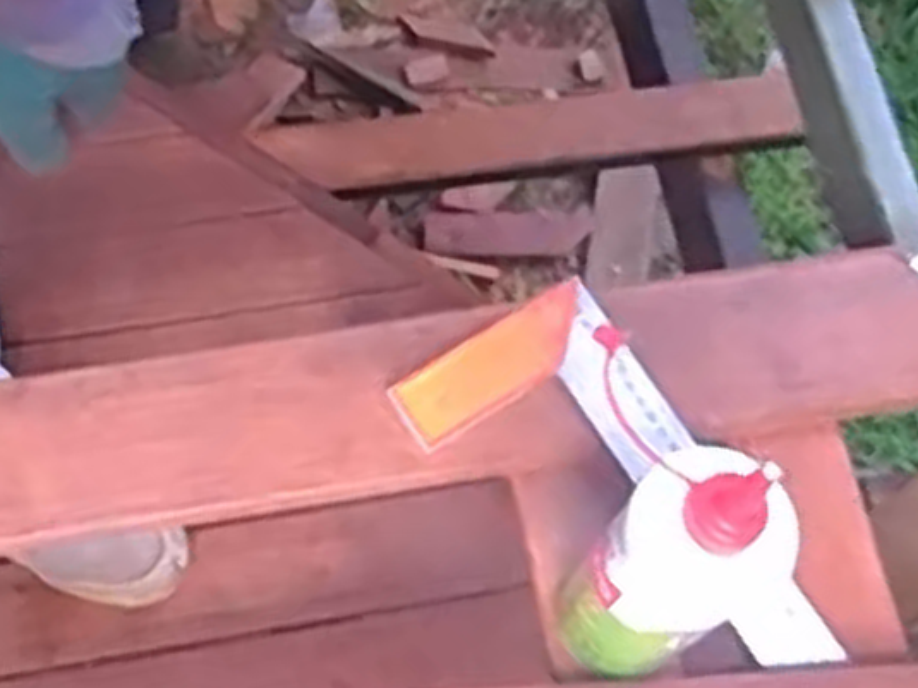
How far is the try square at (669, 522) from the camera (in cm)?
70.3
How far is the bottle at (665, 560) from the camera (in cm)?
59.4
